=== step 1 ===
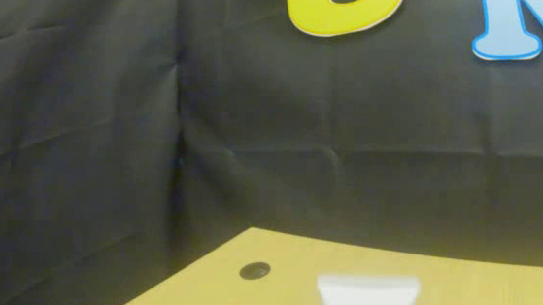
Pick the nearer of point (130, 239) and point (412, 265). point (412, 265)
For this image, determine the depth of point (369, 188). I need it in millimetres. 545 mm
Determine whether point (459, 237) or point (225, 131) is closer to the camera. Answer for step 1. point (459, 237)
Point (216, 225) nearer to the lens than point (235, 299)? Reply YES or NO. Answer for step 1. NO
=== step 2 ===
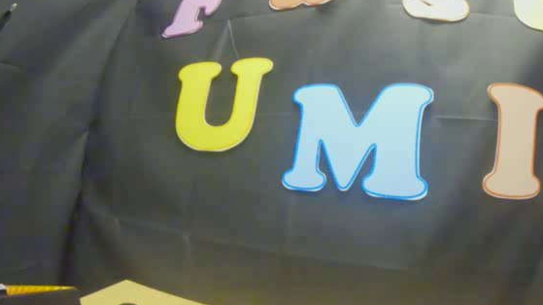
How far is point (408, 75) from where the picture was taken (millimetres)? 706 mm
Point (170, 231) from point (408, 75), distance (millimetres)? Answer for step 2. 803 mm
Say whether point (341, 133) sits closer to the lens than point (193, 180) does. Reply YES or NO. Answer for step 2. YES
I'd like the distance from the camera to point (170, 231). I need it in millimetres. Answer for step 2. 862 mm
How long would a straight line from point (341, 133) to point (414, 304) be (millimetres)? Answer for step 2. 499 mm
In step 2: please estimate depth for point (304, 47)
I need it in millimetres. 832 mm
